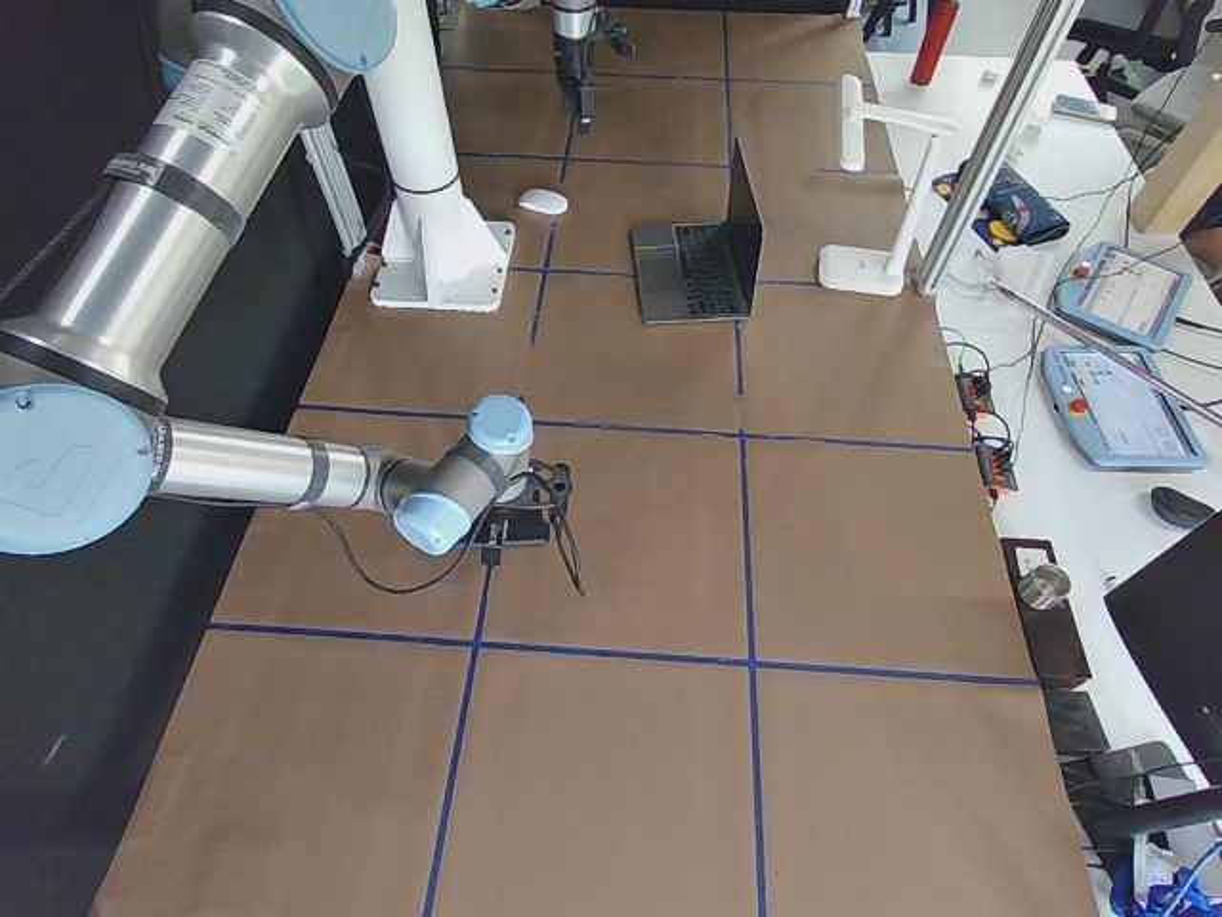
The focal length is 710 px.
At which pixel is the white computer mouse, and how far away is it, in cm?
(531, 199), 158.6 cm
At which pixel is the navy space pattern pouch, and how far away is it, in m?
(1014, 211), 1.723 m
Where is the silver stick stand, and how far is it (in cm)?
(1119, 356), 143.2 cm
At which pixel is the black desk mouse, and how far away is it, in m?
(1186, 512), 1.248 m
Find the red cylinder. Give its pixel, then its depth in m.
(932, 41), 2.043 m
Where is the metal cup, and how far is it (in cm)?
(1041, 587), 108.2 cm
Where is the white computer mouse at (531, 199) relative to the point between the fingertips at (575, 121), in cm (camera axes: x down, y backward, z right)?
9.0, -18.6, -10.8
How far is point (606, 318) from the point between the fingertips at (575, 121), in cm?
39.5
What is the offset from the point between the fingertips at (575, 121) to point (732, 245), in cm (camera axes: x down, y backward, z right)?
21.4, -11.3, 33.1
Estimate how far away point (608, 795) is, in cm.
91.0
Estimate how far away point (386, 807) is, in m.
0.90
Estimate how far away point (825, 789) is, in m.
0.91
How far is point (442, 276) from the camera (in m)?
1.42
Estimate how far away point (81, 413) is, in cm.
45.7
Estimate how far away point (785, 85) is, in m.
1.91
